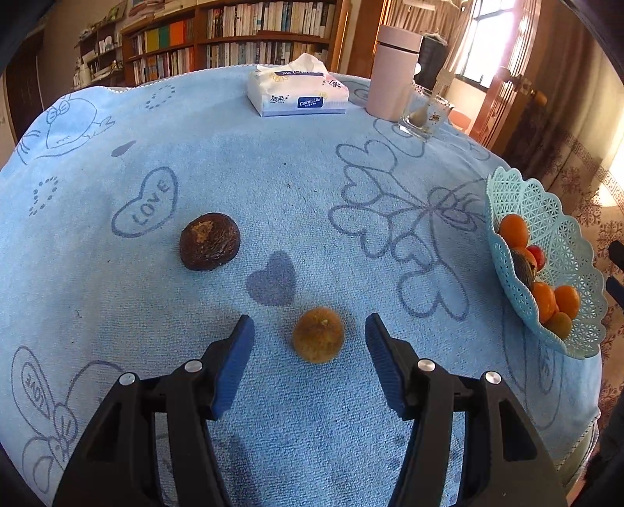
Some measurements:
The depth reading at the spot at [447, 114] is twenty-six centimetres.
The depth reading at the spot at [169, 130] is twenty-two centimetres.
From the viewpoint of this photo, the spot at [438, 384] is six centimetres away.
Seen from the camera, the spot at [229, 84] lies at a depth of thirty-one centimetres.
